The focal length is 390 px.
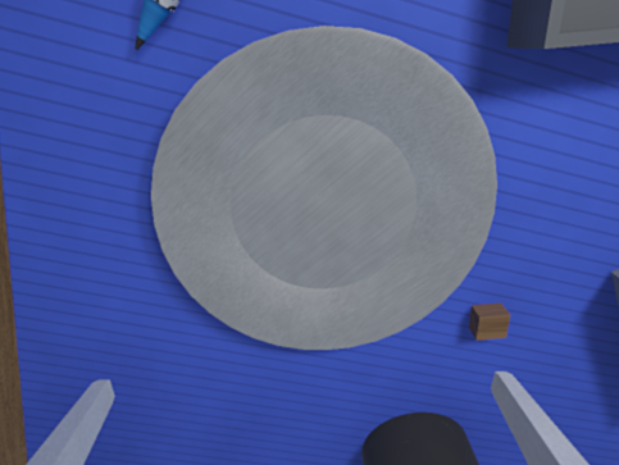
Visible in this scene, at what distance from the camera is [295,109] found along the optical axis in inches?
8.73

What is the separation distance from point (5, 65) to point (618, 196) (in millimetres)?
376

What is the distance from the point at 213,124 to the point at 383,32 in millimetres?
105

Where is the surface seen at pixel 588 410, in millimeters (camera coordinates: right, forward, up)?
(247, 347, -158)

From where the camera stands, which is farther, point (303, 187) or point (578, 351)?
point (578, 351)

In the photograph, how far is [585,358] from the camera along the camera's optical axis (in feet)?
1.048

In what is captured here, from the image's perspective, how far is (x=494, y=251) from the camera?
27.3cm

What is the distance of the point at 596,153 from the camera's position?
0.806 feet

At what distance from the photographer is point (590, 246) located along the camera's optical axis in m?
0.274

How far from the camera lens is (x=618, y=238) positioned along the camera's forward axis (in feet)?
0.894

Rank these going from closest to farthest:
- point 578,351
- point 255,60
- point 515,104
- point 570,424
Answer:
point 255,60
point 515,104
point 578,351
point 570,424

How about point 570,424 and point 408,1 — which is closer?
point 408,1

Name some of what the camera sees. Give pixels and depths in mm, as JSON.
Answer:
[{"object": "plate", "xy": [323, 187], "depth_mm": 245}, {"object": "block", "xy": [488, 322], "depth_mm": 282}]

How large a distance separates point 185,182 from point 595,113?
0.246 metres

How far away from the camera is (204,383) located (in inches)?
12.48

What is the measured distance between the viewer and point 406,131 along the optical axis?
22.8 centimetres

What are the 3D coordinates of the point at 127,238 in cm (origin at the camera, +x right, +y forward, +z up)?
(-12.1, 25.9, -0.4)

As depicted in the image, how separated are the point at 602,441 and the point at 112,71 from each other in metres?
0.499
